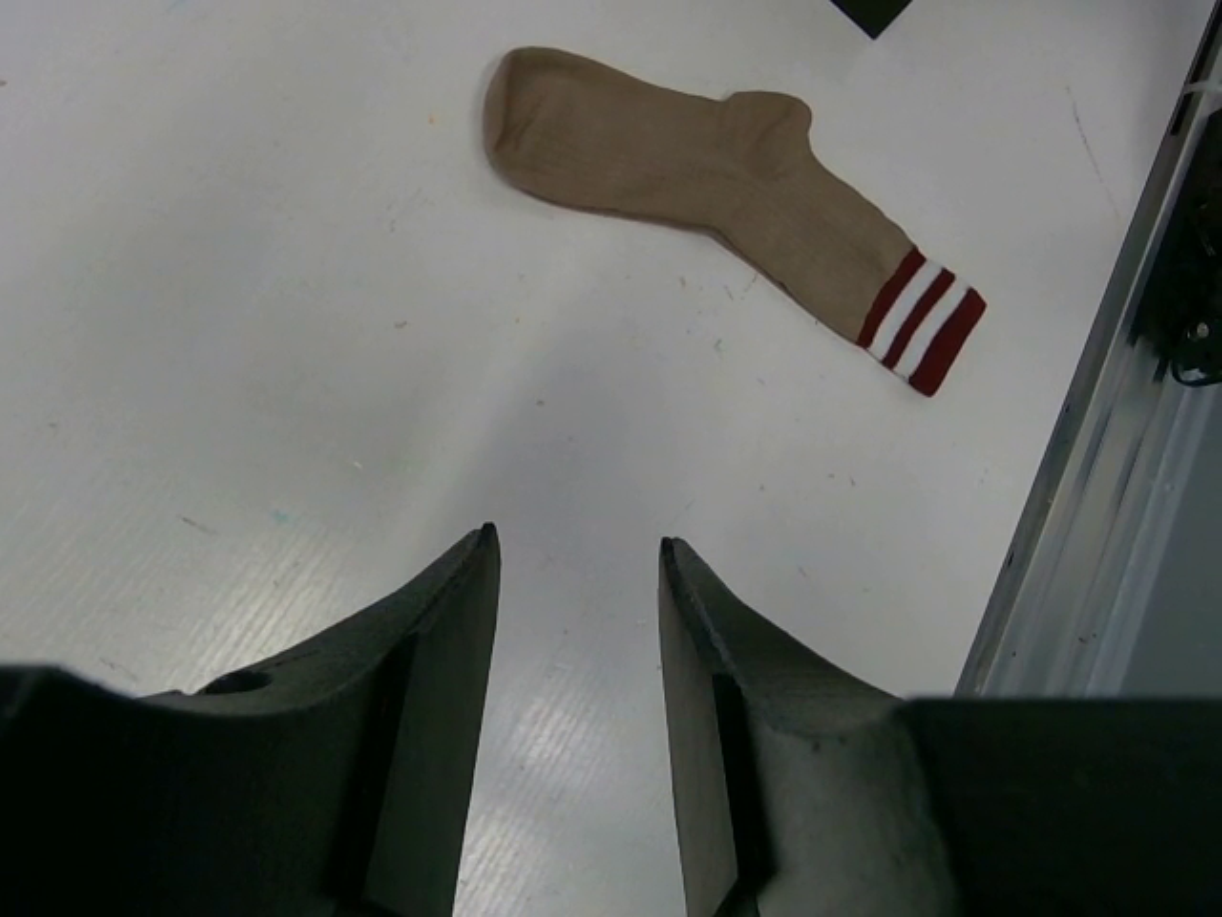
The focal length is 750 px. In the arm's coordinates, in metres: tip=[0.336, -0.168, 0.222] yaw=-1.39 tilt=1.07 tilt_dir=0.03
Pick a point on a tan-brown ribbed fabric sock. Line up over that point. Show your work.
Tan-brown ribbed fabric sock: pixel (592, 138)
Where the gripper would land: (479, 574)
Offset right in the picture ≈ 0.049 m
Offset up in the picture ≈ 0.224 m
Picture right, in the arm's axes = (cos(yaw), sin(yaw)) = (cos(-1.39), sin(-1.39)) = (0.180, -0.984)
Picture up, in the arm's axes = (-sin(yaw), cos(yaw)) = (0.984, 0.180)
Move = offset right × picture right + offset up × picture up = 0.049 × (0.180, -0.984) + 0.224 × (0.984, 0.180) = (0.229, -0.008) m
New position = tip + move = (0.336, -0.168) + (0.229, -0.008) = (0.565, -0.176) m
Length of the move = √(0.229² + (-0.008)²) = 0.229 m
Already lined up (within 0.02 m)? 0.229 ≥ 0.02, so no
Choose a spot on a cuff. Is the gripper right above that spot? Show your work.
Cuff: pixel (923, 316)
Where the gripper would land: (479, 574)
Offset right in the picture ≈ 0.247 m
Offset up in the picture ≈ 0.150 m
Picture right, in the arm's axes = (cos(yaw), sin(yaw)) = (cos(-1.39), sin(-1.39)) = (0.180, -0.984)
Picture up, in the arm's axes = (-sin(yaw), cos(yaw)) = (0.984, 0.180)
Move = offset right × picture right + offset up × picture up = 0.247 × (0.180, -0.984) + 0.150 × (0.984, 0.180) = (0.192, -0.216) m
New position = tip + move = (0.336, -0.168) + (0.192, -0.216) = (0.528, -0.384) m
Length of the move = √(0.192² + (-0.216)²) = 0.289 m
Lined up (within 0.02 m)? 0.289 ≥ 0.02, so no
